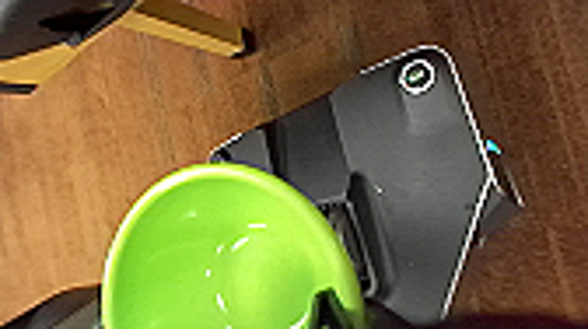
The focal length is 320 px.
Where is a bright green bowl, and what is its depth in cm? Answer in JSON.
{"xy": [229, 253], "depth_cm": 17.2}
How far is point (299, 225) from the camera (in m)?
0.155
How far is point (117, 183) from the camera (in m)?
1.684
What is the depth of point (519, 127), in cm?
69.6
